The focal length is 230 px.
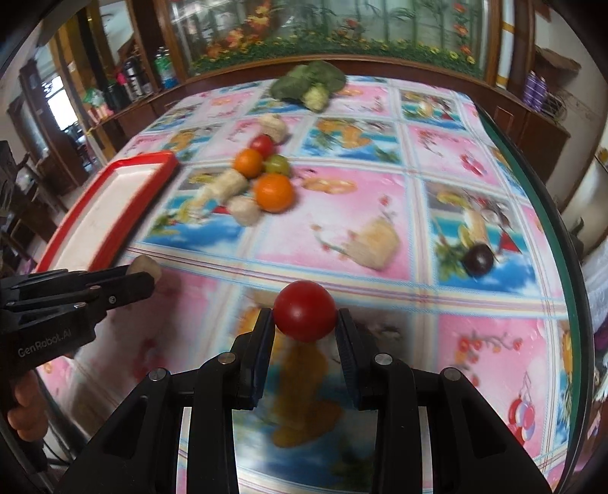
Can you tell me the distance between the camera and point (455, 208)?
0.191 m

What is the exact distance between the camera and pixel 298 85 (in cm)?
31.6

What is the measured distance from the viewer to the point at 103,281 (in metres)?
0.099

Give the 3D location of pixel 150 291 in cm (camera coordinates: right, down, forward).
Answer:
(-10.3, 2.5, 13.3)

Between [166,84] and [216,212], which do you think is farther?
[166,84]

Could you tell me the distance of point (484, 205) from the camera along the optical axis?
19.0cm

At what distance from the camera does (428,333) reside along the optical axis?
13.3cm

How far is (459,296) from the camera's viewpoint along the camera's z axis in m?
0.143

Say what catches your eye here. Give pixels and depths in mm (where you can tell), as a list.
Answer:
- cabinet (334, 34)
- leafy greens (310, 81): 308 mm

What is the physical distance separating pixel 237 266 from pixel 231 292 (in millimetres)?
23

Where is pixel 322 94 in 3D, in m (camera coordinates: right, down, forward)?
(0.033, -0.257, 0.315)

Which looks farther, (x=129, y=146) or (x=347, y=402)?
(x=129, y=146)

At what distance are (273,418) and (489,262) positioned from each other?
0.185m

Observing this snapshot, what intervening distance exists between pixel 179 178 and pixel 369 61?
108.1 centimetres

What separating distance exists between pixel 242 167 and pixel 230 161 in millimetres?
67

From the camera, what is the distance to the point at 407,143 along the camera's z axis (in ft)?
0.858

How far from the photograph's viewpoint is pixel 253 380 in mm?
68

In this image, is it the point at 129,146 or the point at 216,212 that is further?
the point at 129,146
